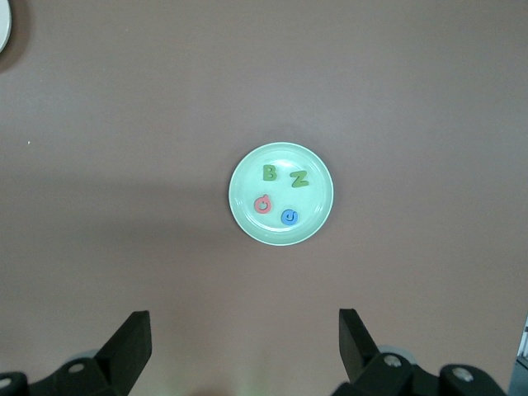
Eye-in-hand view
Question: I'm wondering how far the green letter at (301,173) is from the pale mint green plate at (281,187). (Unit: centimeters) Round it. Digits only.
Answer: 5

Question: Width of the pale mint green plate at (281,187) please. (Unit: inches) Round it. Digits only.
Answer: 8

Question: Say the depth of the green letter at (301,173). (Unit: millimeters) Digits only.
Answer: 621

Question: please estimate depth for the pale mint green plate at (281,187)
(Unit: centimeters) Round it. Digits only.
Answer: 63

